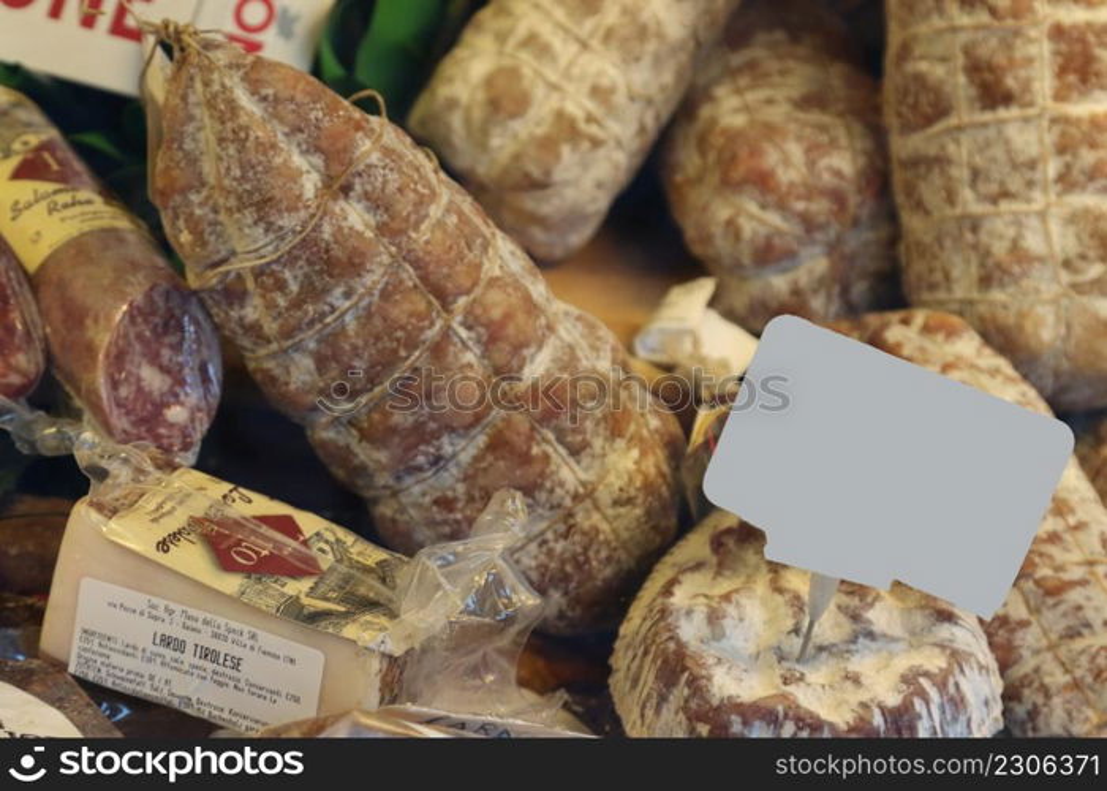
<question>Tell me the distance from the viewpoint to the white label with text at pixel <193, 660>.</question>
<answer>626 millimeters</answer>
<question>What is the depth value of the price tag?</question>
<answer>600 millimeters</answer>
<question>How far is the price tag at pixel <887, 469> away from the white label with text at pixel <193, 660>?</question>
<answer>224 millimeters</answer>
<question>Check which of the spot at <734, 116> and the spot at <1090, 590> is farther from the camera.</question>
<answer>the spot at <734, 116></answer>
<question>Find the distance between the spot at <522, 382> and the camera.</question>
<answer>690 millimeters</answer>
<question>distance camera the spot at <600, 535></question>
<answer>711 millimeters</answer>
